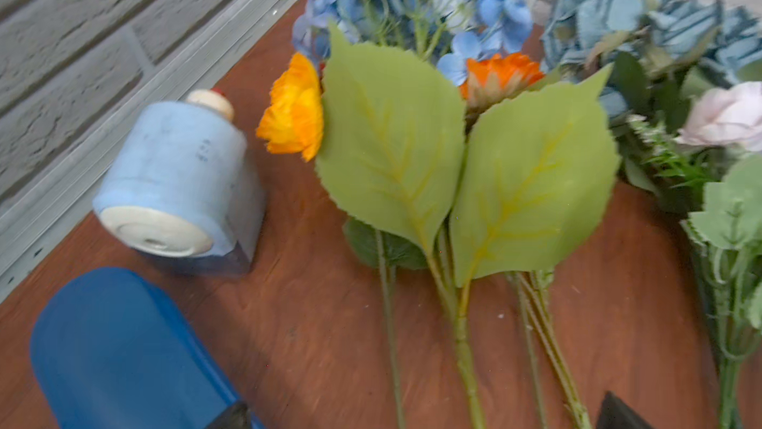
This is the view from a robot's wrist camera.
If someone wrote a minus sign in front of their answer for the length of the white flower located at column 734, row 117 minus the length of the green leaf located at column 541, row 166, did they err? no
After a horizontal flip of the image, would the green leaf sit on the right side of the yellow-orange sunflower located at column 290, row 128? no
Taking x as the pixel column, increasing rightward, which object would argmax over x return: the green leaf or the yellow-orange sunflower? the green leaf
If each had a box made to fit it snugly and you swapped their boxes, which would not fit in its new box, the green leaf or the white flower located at column 734, row 117? the green leaf
